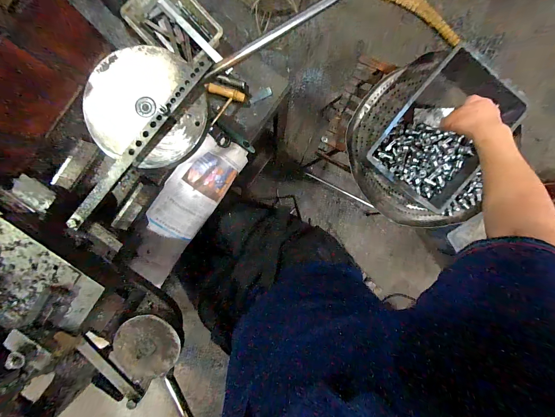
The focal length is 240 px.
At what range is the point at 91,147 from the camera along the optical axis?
424 millimetres

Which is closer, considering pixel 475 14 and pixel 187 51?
pixel 187 51

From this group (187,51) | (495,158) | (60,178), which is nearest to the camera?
(495,158)

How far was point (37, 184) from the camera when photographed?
39.4 centimetres

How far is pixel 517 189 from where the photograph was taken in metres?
0.333

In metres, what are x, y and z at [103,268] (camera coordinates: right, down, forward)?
(-0.282, 0.097, 0.393)

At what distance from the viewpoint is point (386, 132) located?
1.641ft

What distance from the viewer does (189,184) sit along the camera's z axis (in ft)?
1.622

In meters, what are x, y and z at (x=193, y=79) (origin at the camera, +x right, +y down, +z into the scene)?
(-0.130, -0.198, 0.374)

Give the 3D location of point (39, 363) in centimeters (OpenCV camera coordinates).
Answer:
(-29.7, 19.4, 30.3)

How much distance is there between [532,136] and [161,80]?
6.268 ft

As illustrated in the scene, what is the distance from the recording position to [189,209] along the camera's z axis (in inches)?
20.18

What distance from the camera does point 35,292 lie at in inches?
13.22

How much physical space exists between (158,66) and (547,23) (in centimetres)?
204.1

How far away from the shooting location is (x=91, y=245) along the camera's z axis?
1.279 feet

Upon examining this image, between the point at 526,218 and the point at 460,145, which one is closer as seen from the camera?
the point at 526,218

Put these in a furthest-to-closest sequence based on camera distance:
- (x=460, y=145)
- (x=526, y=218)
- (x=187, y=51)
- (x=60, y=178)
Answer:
(x=460, y=145) > (x=187, y=51) > (x=60, y=178) > (x=526, y=218)

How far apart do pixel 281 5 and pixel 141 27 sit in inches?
39.28

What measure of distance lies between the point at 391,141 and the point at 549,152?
57.53 inches

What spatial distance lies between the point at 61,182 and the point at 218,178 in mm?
260

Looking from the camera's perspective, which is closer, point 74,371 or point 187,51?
point 187,51

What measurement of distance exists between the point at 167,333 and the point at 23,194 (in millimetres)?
307

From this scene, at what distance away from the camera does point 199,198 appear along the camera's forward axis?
513mm
